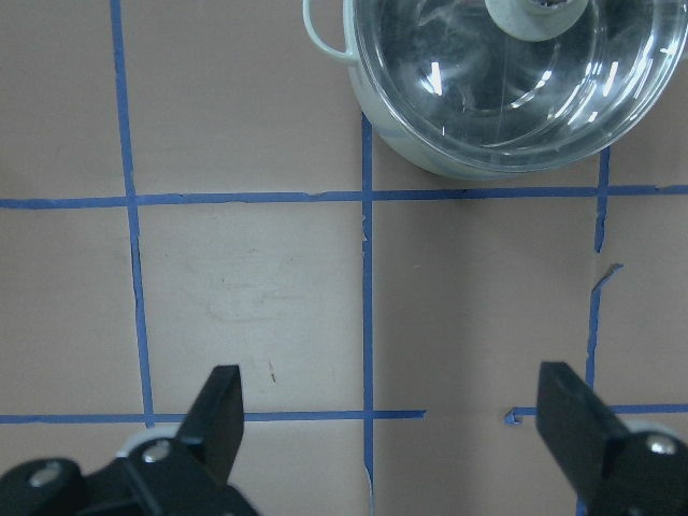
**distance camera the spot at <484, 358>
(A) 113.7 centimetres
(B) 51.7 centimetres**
(B) 51.7 centimetres

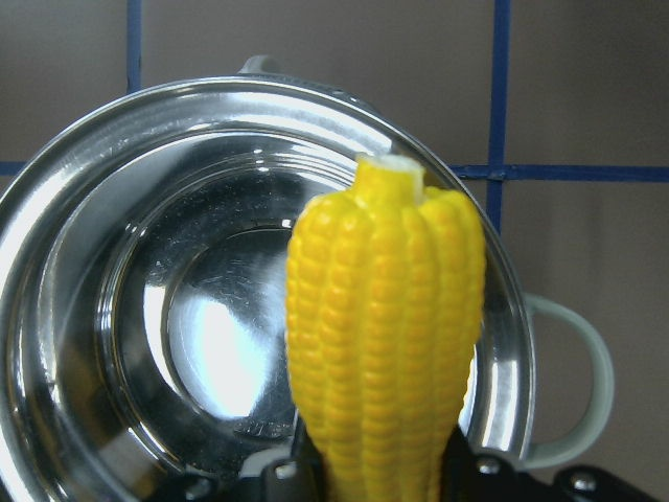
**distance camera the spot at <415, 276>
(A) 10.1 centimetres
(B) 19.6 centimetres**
(A) 10.1 centimetres

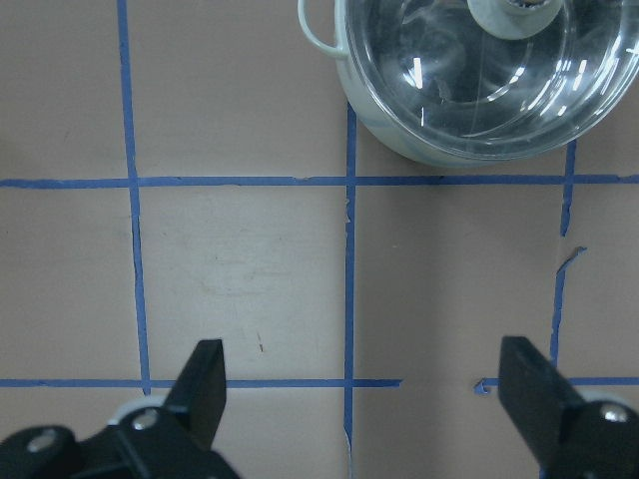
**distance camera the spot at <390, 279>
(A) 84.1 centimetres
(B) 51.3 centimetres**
(B) 51.3 centimetres

